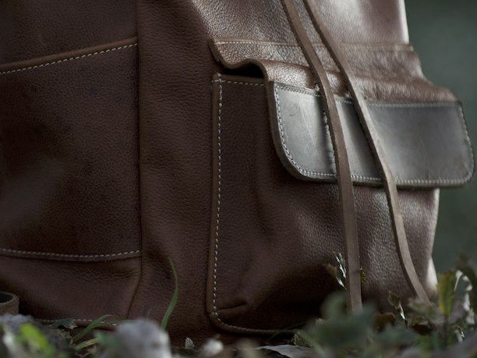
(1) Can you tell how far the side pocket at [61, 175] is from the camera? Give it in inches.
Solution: 40 inches
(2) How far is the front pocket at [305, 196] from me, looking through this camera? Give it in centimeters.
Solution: 101 centimeters
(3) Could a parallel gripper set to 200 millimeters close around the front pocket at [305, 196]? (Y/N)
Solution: Y
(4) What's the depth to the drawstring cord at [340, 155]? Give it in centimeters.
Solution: 100 centimeters
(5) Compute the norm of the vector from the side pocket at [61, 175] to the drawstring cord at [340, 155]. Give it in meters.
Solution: 0.16 meters
